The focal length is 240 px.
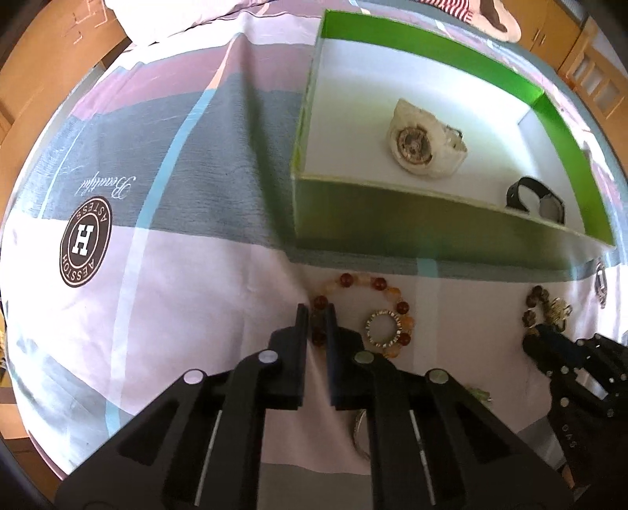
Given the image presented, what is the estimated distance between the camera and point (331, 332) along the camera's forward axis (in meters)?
0.10

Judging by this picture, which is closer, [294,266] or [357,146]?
[294,266]

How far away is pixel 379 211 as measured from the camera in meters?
0.09

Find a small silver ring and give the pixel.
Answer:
(382, 327)

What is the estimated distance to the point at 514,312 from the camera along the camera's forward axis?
13.3 centimetres

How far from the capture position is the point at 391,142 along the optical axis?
156 mm

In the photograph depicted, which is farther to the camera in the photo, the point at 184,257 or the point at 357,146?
the point at 357,146

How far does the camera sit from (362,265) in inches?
5.51

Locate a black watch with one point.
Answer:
(538, 198)

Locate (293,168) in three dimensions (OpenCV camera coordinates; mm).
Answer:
(-7, -26, 75)

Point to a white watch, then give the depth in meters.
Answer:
[422,142], 0.137 meters

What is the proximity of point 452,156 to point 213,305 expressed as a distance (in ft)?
0.58

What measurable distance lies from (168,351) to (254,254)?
0.08 m

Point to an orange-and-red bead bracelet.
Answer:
[376, 284]

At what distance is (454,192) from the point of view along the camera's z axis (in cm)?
16.0

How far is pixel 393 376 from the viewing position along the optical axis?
0.222 feet

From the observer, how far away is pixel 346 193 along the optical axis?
8.0cm

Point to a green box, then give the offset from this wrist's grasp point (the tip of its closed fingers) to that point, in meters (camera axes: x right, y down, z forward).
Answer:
(412, 232), offset (0.045, -0.043, -0.026)

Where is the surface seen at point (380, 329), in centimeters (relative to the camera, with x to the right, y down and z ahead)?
(3.8, 4.5, 12.9)

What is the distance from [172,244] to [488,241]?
0.621ft

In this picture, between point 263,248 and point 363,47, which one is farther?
point 363,47

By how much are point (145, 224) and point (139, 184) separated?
0.134ft
